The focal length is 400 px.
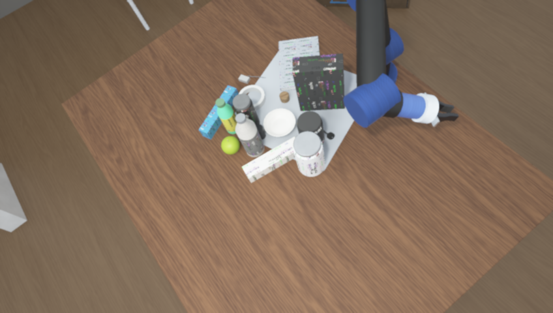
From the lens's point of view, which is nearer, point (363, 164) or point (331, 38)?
point (363, 164)

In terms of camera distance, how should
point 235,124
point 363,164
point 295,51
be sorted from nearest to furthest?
point 363,164 < point 235,124 < point 295,51

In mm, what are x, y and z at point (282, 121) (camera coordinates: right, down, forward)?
(19, -121, 1374)

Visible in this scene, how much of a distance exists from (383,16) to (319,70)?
0.755 feet

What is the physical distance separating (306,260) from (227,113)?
0.522m

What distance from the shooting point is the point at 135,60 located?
5.333 feet

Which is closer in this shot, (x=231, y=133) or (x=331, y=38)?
(x=231, y=133)

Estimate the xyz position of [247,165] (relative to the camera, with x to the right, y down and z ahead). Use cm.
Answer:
(-9.4, 3.1, 128.1)

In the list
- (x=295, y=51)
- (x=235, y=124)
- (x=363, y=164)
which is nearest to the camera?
(x=363, y=164)

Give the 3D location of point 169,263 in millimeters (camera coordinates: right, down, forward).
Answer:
(-332, 330, 1227)

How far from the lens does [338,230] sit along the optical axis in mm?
1182

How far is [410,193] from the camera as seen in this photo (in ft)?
3.914

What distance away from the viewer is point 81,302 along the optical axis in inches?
82.69

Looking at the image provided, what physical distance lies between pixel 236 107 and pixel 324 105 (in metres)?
0.303

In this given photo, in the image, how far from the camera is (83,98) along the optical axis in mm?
1585

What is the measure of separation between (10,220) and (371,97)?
226.6 cm

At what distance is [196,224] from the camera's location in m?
1.267

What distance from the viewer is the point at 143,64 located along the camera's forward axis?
1.610 metres

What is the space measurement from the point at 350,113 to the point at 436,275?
0.502 meters

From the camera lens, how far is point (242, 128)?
1.190m

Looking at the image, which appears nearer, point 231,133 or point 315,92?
point 315,92

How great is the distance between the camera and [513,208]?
112.5 cm

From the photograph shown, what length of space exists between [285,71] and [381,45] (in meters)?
0.483
